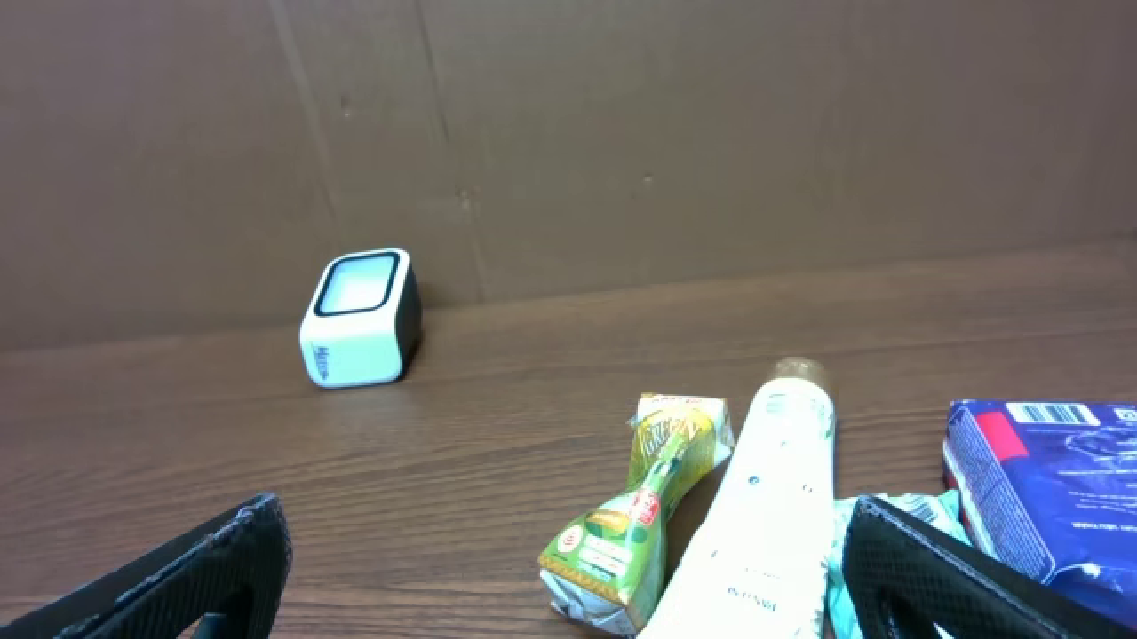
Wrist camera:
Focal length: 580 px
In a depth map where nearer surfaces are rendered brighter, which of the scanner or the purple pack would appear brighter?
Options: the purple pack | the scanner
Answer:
the purple pack
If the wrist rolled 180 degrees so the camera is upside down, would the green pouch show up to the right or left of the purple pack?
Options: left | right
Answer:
right
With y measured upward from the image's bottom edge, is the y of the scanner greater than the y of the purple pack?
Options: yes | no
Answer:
yes
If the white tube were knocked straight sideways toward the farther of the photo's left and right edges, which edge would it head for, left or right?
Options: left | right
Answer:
left
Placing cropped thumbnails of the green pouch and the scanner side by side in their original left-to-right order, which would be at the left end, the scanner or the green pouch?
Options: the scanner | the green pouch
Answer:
the scanner
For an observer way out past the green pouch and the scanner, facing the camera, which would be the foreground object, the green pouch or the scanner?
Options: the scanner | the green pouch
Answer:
the scanner
